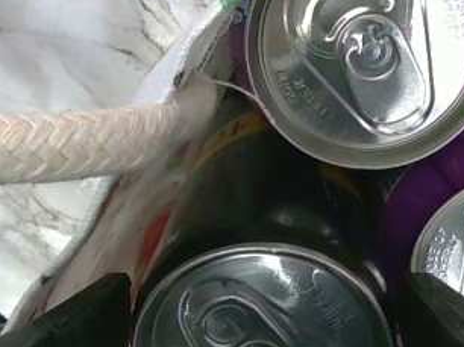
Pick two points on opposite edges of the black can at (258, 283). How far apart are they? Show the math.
Actual size ≈ 5.0 cm
Edge pixels: (160, 244), (391, 336)
Size in pixels = √((391 − 160)² + (336 − 244)²) = 249 px
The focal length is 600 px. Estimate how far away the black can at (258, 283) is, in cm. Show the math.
Depth = focal length × actual size / size in pixels = 600 × 5.0 / 249 = 12.0 cm
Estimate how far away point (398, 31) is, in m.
0.124
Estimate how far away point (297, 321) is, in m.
0.117
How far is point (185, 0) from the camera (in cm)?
23.2
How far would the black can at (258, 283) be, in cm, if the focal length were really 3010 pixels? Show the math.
Depth = focal length × actual size / size in pixels = 3010 × 5.0 / 249 = 60.4 cm
